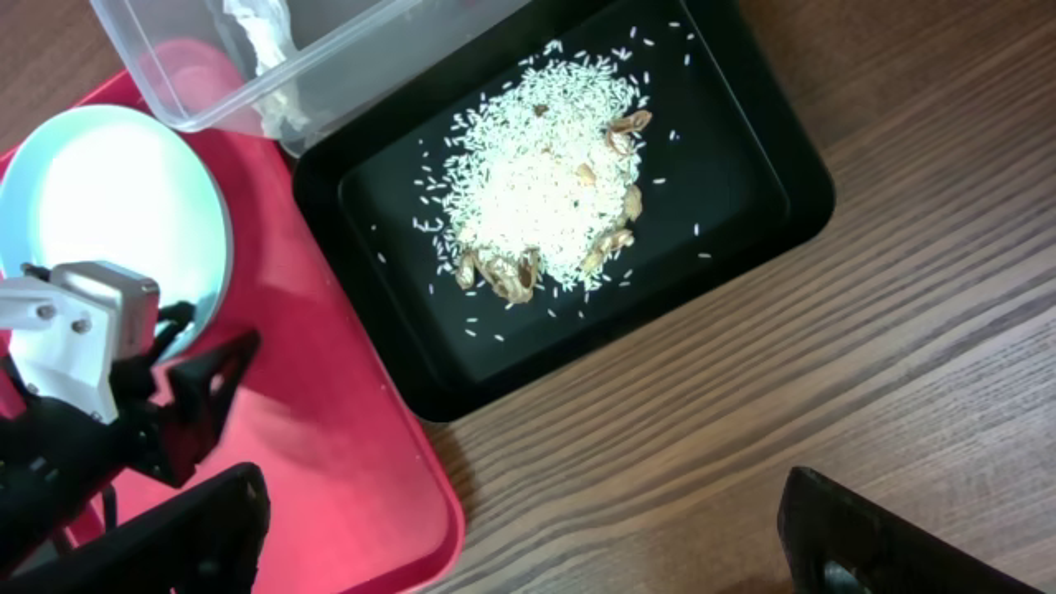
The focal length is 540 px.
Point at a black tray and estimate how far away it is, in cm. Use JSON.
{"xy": [749, 183], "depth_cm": 31.8}
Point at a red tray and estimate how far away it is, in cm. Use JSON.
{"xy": [368, 522], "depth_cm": 38.0}
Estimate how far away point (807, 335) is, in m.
0.324
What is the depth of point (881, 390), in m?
0.320
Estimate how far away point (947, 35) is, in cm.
29.7
